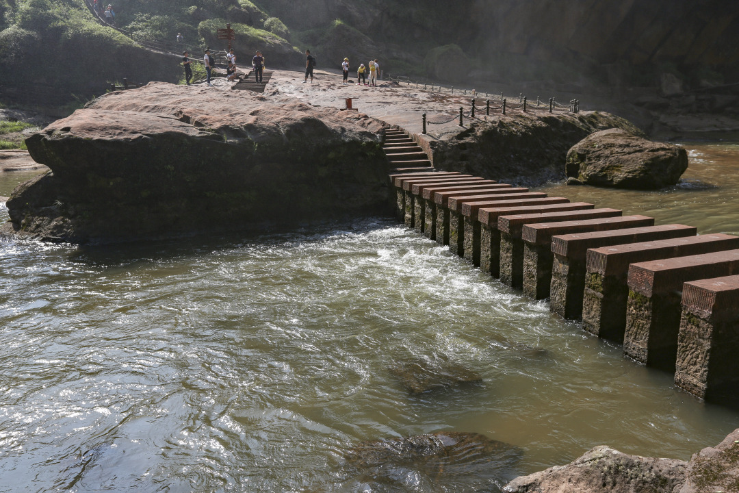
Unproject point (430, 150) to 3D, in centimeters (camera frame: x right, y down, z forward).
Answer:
(174, -273, 1522)

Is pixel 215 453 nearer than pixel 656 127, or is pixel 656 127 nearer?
pixel 215 453

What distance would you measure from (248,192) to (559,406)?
9.54 m

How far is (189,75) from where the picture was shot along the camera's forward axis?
92.0 feet

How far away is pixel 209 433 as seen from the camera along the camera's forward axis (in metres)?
4.54

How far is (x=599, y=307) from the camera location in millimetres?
5988

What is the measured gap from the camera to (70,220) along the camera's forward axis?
1140 centimetres

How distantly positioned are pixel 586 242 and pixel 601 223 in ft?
3.78

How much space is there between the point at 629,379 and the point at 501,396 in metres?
1.34

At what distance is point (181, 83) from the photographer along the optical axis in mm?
34312

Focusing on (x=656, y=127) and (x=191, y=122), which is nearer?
(x=191, y=122)

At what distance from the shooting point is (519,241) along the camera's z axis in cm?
787

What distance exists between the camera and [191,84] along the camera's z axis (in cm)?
2798

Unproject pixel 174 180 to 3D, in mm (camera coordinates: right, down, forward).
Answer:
(-4357, -1473, 11945)

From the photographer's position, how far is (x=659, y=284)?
201 inches

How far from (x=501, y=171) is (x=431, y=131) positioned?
2798mm

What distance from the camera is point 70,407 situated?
4977mm

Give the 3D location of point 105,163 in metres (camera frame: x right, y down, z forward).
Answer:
(-5.51, -1.74, 11.20)

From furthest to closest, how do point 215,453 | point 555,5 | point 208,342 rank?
point 555,5, point 208,342, point 215,453

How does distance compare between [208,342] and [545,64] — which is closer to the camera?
[208,342]

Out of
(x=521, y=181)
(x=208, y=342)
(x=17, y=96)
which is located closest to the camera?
(x=208, y=342)

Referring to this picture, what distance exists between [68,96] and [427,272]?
117 feet

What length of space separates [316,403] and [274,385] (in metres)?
0.57
